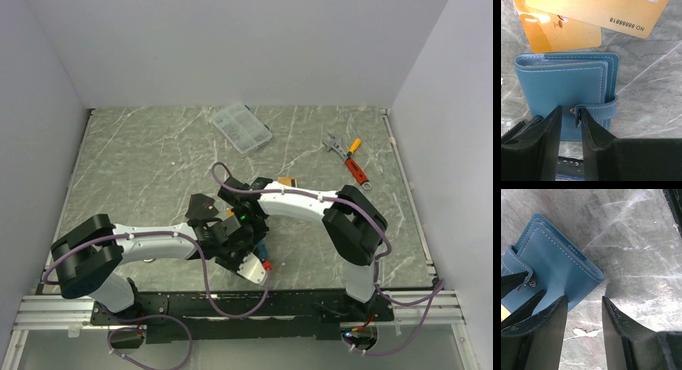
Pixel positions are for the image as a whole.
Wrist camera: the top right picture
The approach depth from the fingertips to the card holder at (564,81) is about 0.2 inches.
